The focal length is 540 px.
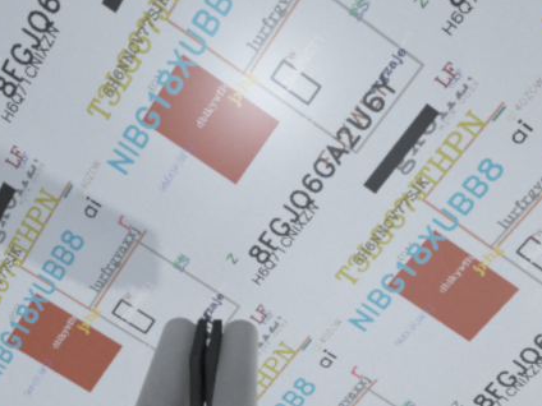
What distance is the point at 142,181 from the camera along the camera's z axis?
5.17 inches

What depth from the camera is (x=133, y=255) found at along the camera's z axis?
136mm

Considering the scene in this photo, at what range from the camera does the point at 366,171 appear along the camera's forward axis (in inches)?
5.15

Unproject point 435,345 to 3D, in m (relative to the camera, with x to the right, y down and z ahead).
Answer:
(0.043, 0.037, 0.143)

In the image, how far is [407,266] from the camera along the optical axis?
0.137 metres

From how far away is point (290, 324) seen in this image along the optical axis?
142 millimetres

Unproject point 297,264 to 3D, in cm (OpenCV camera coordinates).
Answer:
(0.7, 1.6, 13.7)

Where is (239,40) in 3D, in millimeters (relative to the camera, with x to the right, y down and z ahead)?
(-7, -37, 123)

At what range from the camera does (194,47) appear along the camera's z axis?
0.404 ft

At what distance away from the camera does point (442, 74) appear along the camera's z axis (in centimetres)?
12.5

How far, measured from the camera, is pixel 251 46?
12.3cm

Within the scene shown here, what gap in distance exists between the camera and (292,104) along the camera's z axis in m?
0.127
